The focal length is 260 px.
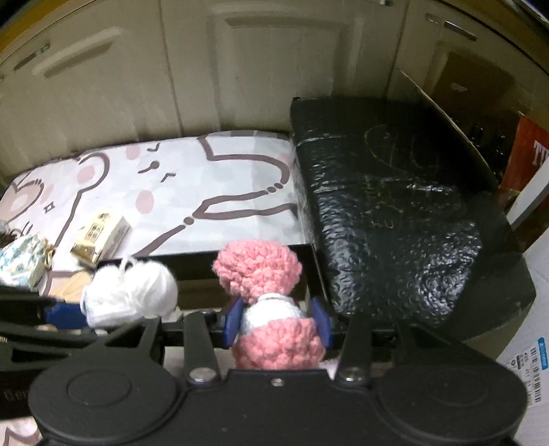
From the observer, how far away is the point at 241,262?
14.7 cm

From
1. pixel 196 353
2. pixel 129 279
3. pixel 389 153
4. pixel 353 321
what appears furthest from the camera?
pixel 389 153

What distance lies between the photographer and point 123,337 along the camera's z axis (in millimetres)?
69

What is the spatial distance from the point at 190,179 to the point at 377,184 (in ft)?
0.831

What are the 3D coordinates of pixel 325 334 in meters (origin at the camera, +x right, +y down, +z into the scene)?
(0.019, 0.040, 0.100)

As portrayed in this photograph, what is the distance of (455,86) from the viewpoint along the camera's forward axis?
12.21 inches

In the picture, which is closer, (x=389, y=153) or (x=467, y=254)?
(x=467, y=254)

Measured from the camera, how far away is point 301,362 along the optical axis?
0.106 m

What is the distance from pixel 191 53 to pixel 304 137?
220mm

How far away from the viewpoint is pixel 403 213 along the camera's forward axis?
0.713 ft

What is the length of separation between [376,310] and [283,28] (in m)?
0.363

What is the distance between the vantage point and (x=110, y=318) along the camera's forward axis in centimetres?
11.0

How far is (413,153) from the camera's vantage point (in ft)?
0.868

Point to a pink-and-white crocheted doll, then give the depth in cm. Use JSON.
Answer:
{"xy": [271, 305], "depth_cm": 12.8}

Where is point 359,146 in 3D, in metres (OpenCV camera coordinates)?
(0.092, -0.105, 0.270)

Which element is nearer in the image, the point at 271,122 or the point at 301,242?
the point at 301,242

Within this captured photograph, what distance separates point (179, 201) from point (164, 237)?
0.061 m

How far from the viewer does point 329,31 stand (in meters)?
0.269
